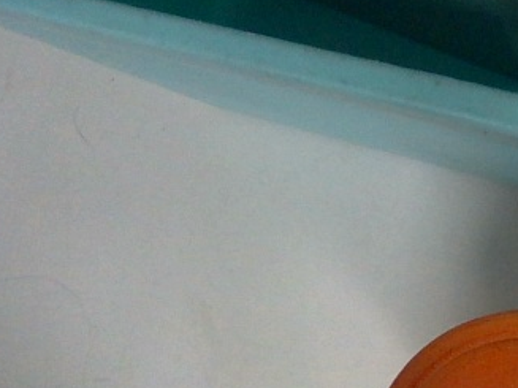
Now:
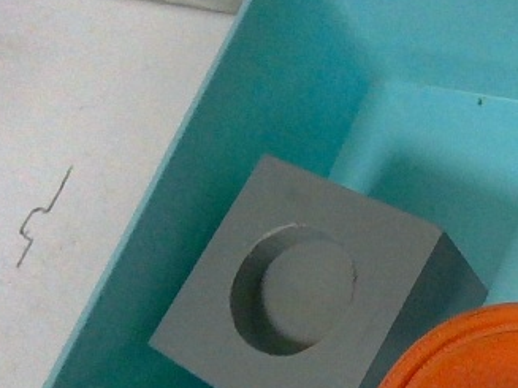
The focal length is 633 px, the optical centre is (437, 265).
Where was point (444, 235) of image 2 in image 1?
out of view
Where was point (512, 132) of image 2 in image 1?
out of view
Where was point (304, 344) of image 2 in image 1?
out of view
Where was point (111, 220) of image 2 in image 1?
out of view
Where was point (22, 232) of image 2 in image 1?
out of view
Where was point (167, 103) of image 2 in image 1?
out of view
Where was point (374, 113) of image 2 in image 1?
out of view
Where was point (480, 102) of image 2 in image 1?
out of view
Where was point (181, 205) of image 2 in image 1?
out of view
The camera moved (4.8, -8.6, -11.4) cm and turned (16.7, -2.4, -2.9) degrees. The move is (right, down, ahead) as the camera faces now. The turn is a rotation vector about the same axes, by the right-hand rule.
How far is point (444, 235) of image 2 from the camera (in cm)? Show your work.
In image 1: out of view, so can't triangulate
Depth ≈ 23.0 cm
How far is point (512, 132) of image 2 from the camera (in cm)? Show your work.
In image 1: out of view, so can't triangulate
Depth ≈ 32.8 cm
